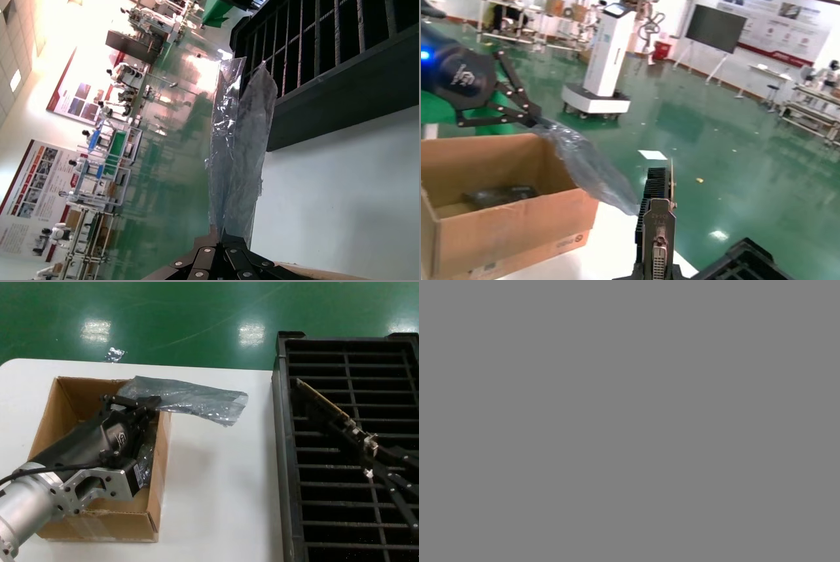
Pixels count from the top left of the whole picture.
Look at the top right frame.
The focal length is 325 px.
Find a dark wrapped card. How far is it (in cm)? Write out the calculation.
Location: (498, 195)
Endpoints: (470, 202), (531, 188)
Span in pixels = sqrt((531 - 470)**2 + (202 - 188)**2) = 63 px
Actual span ~ 14.1 cm
Distance from the camera = focal length * actual span / span in pixels = 325 * 14.1 / 63 = 72.7 cm
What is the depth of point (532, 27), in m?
5.53
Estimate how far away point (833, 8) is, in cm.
616.8
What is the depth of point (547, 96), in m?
3.72
